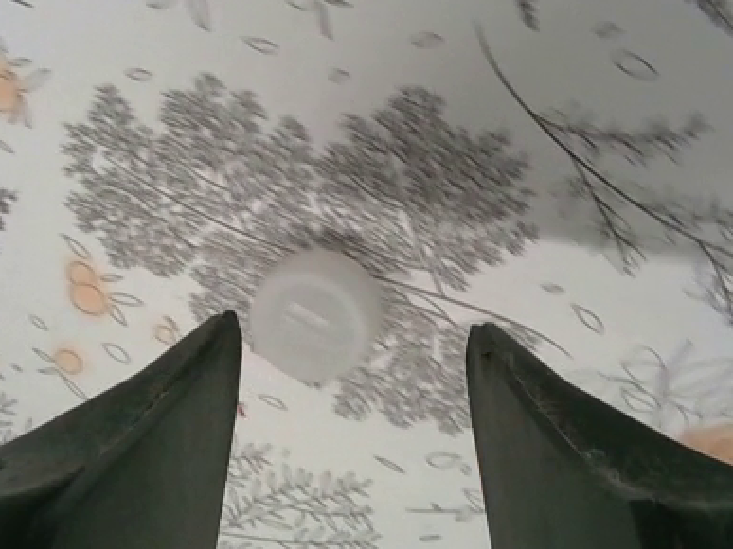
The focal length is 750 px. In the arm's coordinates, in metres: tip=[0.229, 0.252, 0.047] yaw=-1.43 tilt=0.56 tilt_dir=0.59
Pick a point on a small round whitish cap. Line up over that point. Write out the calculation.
Small round whitish cap: pixel (317, 307)
Where the gripper would land: (396, 266)
Error right in the picture ~ -0.020 m
Error up in the picture ~ -0.013 m
Picture right, in the arm's axes = (cos(yaw), sin(yaw)) = (cos(-1.43), sin(-1.43)) = (0.140, -0.990)
Picture up, in the arm's axes = (-sin(yaw), cos(yaw)) = (0.990, 0.140)
Move = error right * picture right + error up * picture up = -0.020 * (0.140, -0.990) + (-0.013) * (0.990, 0.140) = (-0.016, 0.018) m
Goal = tip + move = (0.229, 0.252) + (-0.016, 0.018) = (0.213, 0.270) m
Distance to move = sqrt((-0.016)**2 + 0.018**2) = 0.024 m
Already lined up (within 0.02 m)? 0.024 >= 0.02, so no
